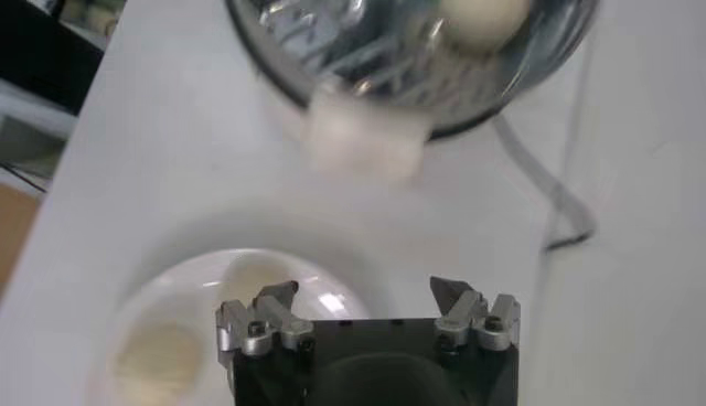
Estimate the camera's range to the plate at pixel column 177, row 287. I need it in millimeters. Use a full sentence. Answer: From where the picture was taken, the plate at pixel column 177, row 287 is about 386 millimeters away.
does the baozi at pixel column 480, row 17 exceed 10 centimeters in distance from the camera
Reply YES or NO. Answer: YES.
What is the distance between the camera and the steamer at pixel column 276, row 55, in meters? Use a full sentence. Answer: From the lens, the steamer at pixel column 276, row 55 is about 0.296 meters away.
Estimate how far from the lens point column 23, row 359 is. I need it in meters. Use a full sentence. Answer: Relative to the camera, point column 23, row 359 sits at a depth of 0.377 meters.
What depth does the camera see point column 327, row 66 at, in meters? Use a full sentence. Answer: Point column 327, row 66 sits 0.304 meters from the camera.
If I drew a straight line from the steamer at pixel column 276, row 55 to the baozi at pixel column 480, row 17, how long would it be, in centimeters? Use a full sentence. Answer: The direct distance between the steamer at pixel column 276, row 55 and the baozi at pixel column 480, row 17 works out to 16.9 centimeters.
